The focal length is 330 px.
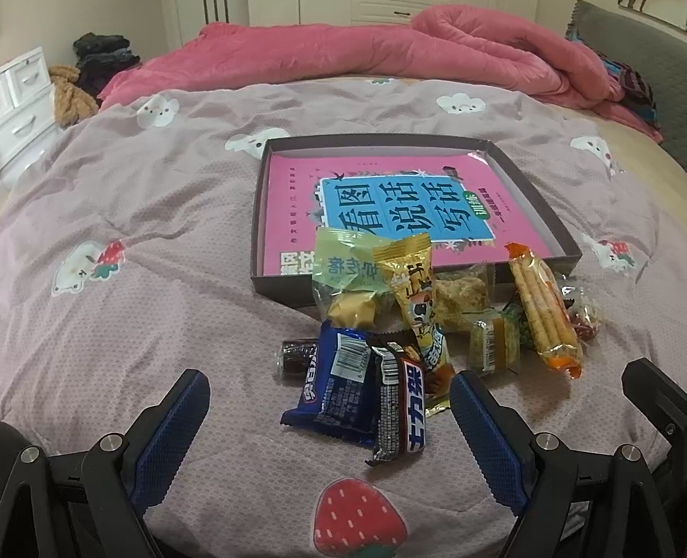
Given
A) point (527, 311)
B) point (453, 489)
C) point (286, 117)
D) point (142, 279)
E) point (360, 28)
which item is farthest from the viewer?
point (360, 28)

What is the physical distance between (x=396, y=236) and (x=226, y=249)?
0.156 metres

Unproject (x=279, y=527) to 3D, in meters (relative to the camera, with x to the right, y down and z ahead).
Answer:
(-0.037, 0.150, 0.154)

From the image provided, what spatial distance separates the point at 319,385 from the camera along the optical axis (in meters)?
0.181

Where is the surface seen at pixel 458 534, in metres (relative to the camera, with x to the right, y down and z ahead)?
(0.074, 0.160, 0.150)

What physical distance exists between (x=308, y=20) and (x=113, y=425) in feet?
9.049

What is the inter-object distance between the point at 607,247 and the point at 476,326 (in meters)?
0.270

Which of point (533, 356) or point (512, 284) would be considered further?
point (512, 284)

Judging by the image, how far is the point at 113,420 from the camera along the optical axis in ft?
0.572

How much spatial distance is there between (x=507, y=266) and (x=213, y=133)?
0.421 metres

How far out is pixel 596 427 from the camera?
176 millimetres

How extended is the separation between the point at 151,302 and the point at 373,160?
29.8 cm

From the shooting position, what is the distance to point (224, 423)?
0.611 feet

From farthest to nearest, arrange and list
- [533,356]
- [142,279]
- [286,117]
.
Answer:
[286,117]
[142,279]
[533,356]

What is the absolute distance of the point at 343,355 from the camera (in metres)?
0.185

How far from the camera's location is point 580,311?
8.66 inches

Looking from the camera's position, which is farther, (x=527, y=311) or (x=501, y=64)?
(x=501, y=64)

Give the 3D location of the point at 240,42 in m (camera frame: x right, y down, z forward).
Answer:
(-0.285, -0.675, 0.718)

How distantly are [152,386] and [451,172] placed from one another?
39.1 cm

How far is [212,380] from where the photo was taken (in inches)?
7.91

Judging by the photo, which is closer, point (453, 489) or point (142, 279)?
point (453, 489)

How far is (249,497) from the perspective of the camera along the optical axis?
16.2 cm

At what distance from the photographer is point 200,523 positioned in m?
0.149
